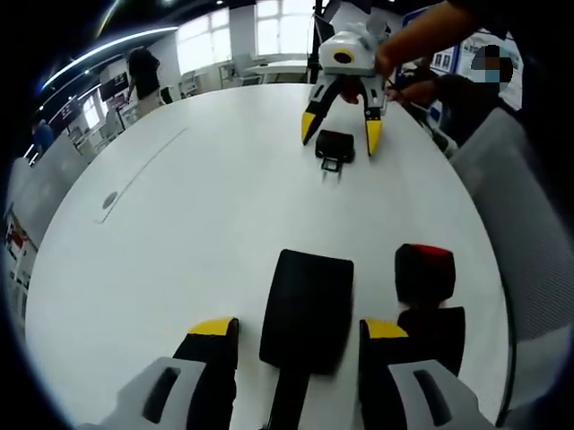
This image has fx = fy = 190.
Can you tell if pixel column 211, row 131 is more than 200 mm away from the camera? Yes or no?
yes

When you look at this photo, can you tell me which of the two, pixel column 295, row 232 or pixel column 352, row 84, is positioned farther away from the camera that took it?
pixel column 352, row 84

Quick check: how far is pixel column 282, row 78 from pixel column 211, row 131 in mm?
2447 mm

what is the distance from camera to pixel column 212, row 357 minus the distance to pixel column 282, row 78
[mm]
-1895 mm

